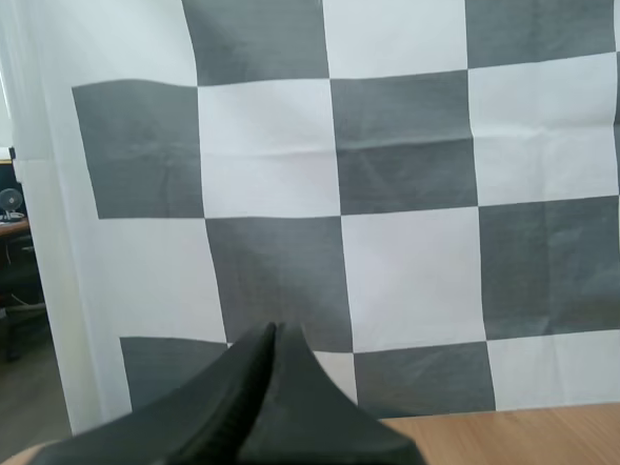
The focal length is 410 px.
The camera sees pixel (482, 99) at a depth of 0.455 m.
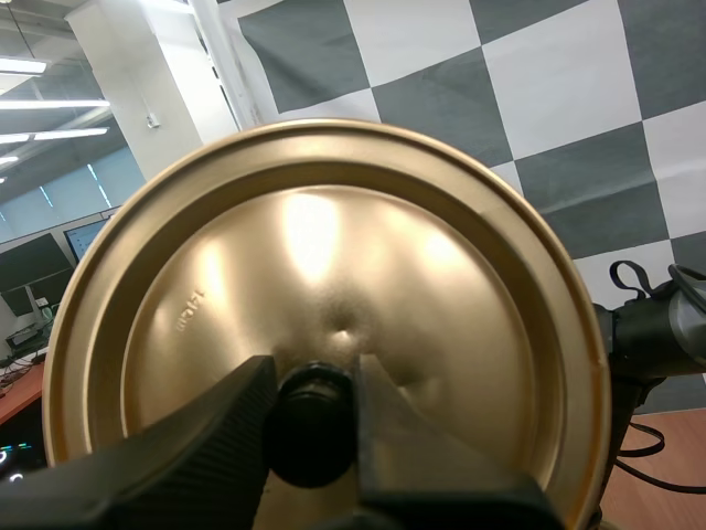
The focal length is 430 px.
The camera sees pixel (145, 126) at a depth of 4.342 m.
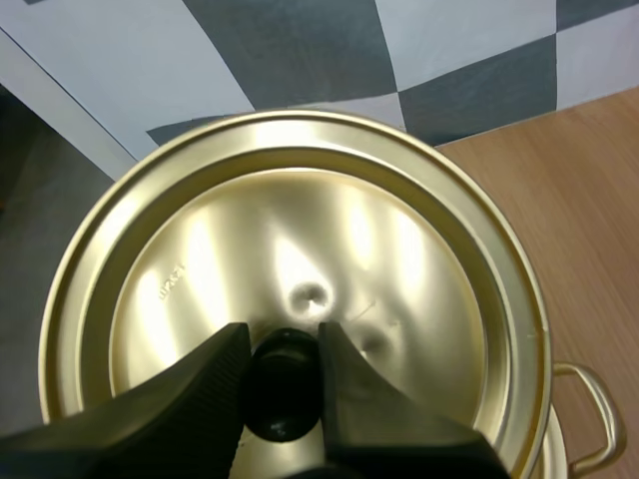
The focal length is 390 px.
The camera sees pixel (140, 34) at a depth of 0.371 m.
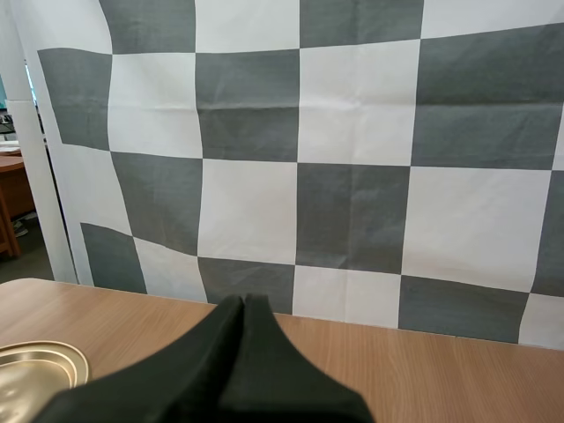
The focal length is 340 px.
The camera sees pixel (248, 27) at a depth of 0.461 m.
